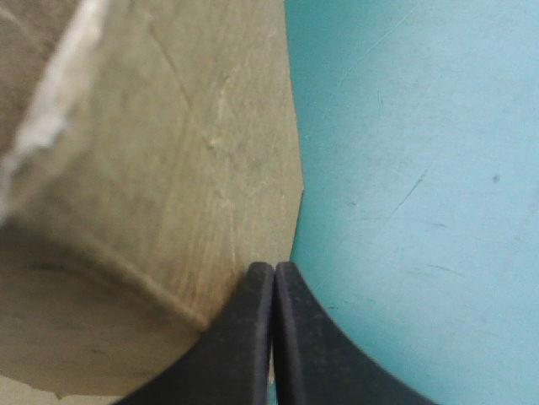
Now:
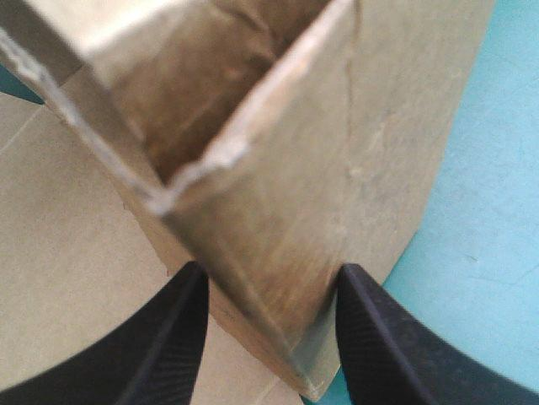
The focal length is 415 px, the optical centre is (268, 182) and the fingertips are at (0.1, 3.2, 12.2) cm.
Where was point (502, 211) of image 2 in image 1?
[371, 157]
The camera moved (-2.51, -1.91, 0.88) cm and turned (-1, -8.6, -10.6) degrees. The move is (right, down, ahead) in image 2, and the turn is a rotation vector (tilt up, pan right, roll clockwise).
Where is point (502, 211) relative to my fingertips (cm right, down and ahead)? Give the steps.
In image 1: (371, 157)
Lens distortion: small
Corrected for the turn = (371, 157) rotated by (1, 8.6, 10.6) degrees = (444, 175)
Disparity in x = 444 - 502 = -58 px
Pixels from centre = 444 - 268 = 176 px
Depth = (focal length * move right - pixels from centre * move ahead) / disparity = (415 * (-2.51) - 176 * 0.88) / (-58) = (-1041.65 - 154.88) / (-58) = -1196.53 / (-58) = 20.6 cm
Right of the camera: about 11.4 cm
Down from the camera: about 1.4 cm
Offset = (right, down, depth) - fingertips = (11.4, 1.4, 20.6) - (0.1, 3.2, 12.2) = (11.3, -1.8, 8.4) cm
If I closed now, would that point be between the fingertips? no
